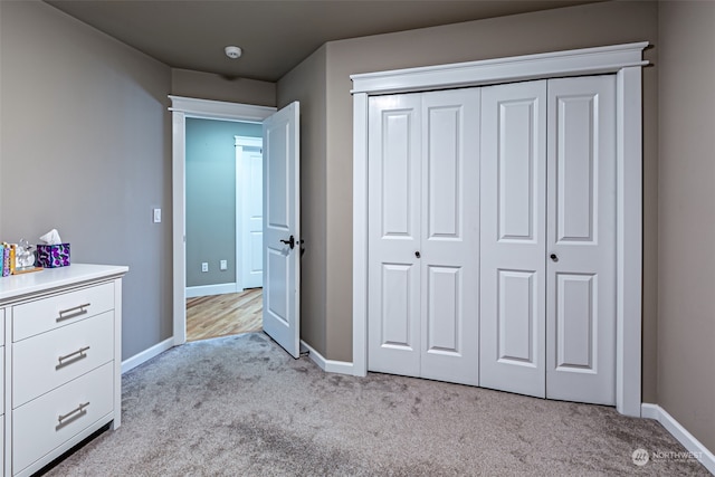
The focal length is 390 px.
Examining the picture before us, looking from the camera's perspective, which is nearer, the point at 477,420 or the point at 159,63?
the point at 477,420

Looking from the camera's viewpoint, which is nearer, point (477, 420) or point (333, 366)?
point (477, 420)

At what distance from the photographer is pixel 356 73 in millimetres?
2684

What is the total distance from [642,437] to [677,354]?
0.46 meters

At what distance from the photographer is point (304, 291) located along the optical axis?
3146mm

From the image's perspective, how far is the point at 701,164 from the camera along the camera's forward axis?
1796mm

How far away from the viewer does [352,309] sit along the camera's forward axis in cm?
276

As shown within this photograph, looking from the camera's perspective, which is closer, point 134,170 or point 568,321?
point 568,321

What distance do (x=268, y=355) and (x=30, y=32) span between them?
2.52 meters

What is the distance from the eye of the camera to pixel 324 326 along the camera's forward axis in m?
2.84

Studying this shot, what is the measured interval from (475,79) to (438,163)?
55 cm

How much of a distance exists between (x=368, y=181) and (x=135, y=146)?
1756 millimetres

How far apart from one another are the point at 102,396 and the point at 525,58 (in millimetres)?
2967

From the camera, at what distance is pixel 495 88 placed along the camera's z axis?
2412 mm

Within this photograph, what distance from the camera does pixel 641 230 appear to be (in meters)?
2.14

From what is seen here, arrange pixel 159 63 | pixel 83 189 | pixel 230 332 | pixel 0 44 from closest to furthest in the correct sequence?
pixel 0 44 → pixel 83 189 → pixel 159 63 → pixel 230 332

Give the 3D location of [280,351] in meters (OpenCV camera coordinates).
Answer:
(-0.63, 0.93, 3.18)

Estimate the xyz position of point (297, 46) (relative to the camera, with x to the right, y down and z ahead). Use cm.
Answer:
(-43, -140, 280)

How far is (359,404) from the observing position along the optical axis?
2.29 meters

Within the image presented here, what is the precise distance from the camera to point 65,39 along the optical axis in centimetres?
231

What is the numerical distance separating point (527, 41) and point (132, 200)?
2.90 meters

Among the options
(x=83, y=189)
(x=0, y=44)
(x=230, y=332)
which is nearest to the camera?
(x=0, y=44)

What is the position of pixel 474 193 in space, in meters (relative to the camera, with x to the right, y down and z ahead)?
(0.75, -0.29, 2.48)
